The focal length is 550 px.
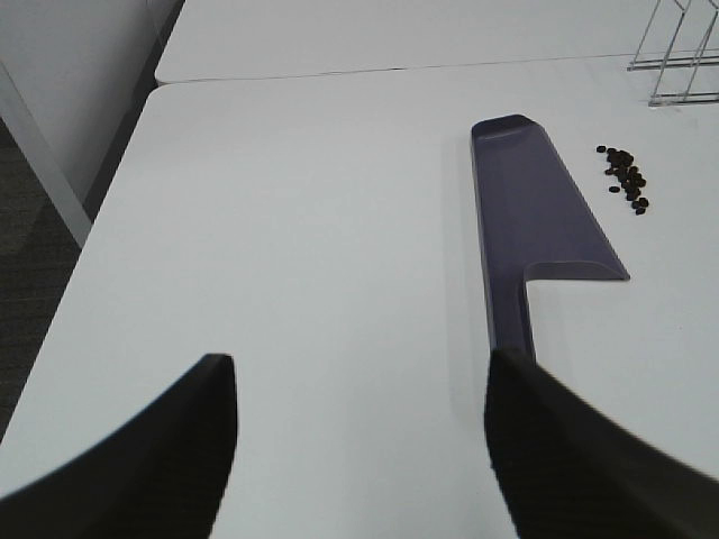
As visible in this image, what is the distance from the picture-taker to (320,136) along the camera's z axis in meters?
0.61

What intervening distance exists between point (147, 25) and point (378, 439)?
744 mm

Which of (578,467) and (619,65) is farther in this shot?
(619,65)

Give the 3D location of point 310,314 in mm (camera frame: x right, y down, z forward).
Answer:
(-38, 57, 448)

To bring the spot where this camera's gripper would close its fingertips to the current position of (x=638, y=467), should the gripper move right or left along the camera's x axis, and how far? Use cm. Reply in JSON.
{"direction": "right", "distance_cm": 3.8}

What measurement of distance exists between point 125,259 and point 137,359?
11.1cm

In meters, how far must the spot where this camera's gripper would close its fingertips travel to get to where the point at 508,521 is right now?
0.26

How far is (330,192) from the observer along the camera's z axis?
21.57 inches

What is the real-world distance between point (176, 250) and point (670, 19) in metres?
0.69

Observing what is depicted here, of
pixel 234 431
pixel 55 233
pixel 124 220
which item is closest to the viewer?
pixel 234 431

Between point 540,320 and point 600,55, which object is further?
point 600,55

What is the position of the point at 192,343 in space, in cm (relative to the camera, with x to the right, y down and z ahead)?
(-13.0, 7.7, 43.8)

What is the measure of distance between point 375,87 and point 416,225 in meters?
0.24

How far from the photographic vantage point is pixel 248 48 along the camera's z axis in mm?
752

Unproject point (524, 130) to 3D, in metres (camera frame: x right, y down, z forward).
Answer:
(0.178, -0.122, 0.595)

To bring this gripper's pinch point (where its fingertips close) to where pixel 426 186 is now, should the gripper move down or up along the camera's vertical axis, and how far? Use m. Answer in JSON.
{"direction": "up", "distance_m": 0.089}

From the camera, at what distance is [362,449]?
37.1 centimetres

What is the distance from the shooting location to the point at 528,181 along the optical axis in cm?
54.2

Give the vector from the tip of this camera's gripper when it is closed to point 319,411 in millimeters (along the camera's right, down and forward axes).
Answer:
(-27, 86, 270)

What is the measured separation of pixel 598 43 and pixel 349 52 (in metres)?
0.32

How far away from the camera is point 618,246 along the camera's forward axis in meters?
0.48

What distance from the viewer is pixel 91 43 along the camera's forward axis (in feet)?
2.23

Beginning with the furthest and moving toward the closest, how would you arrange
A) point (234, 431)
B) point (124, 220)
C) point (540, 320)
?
point (124, 220)
point (540, 320)
point (234, 431)

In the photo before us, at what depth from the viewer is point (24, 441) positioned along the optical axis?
39.2cm

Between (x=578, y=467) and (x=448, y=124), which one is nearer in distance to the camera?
(x=578, y=467)

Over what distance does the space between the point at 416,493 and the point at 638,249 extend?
28.5 centimetres

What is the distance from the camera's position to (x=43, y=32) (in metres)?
0.58
